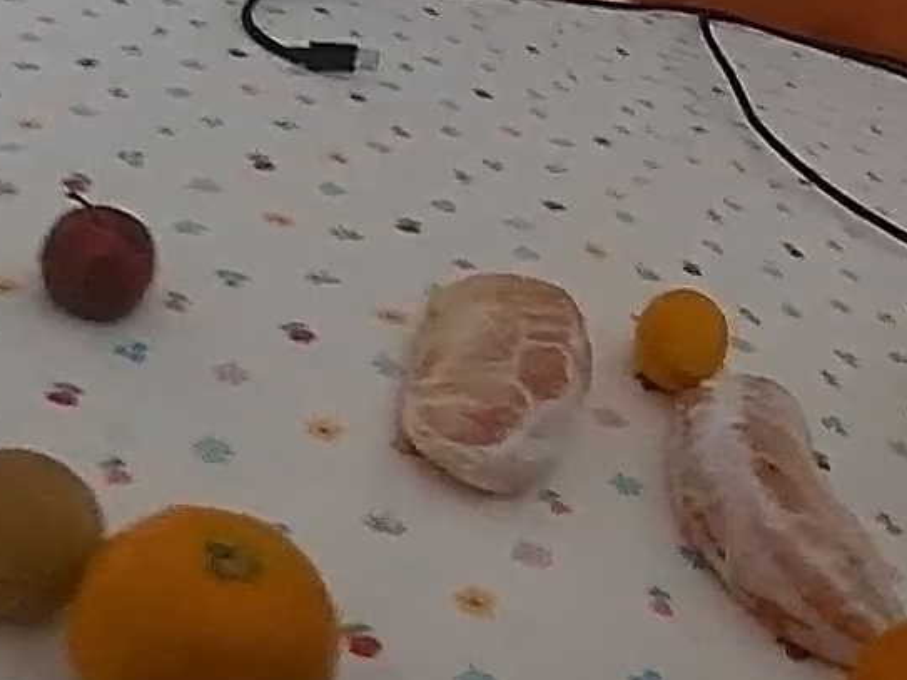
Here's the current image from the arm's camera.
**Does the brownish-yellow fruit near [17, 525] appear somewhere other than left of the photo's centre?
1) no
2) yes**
1

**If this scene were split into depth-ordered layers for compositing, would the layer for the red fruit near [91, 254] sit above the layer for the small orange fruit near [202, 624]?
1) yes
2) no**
2

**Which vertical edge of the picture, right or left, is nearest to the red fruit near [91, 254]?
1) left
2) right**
1

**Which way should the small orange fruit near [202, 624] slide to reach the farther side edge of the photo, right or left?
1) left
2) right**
2

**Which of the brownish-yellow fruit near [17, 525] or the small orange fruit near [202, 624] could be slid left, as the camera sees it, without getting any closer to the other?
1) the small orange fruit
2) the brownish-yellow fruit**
2

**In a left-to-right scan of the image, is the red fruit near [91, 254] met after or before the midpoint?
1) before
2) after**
1

